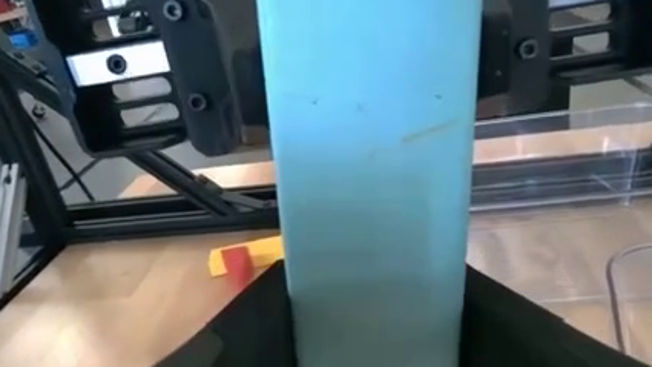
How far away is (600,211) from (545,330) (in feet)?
1.194

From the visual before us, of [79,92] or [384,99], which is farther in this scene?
[79,92]

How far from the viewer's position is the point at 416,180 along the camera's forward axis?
75 mm

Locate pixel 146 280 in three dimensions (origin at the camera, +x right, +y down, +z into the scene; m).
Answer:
(-0.175, 0.094, 0.481)

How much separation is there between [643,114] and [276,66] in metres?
0.472

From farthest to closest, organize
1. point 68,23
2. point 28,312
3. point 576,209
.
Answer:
point 28,312, point 576,209, point 68,23

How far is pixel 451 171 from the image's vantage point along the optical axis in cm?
7.4

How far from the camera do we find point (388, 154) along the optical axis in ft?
0.245

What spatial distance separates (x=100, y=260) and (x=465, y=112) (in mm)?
536

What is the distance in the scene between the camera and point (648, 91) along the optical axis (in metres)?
2.814

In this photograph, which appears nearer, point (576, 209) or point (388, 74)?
point (388, 74)

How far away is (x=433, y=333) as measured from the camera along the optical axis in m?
0.084

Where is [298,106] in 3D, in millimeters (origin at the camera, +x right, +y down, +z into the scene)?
(-4, -11, 74)

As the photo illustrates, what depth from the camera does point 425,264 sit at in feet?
0.263

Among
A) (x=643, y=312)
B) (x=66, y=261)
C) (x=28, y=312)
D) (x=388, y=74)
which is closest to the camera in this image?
(x=388, y=74)

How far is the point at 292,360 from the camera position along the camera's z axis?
0.283 feet

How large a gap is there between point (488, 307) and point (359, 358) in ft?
0.080

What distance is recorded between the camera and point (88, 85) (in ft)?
0.501

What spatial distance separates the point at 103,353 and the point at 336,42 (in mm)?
404

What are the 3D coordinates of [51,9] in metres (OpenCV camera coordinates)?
(-0.078, -0.049, 0.141)

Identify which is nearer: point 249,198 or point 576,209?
point 576,209

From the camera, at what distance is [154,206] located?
1.925 feet

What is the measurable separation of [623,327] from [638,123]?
205 millimetres
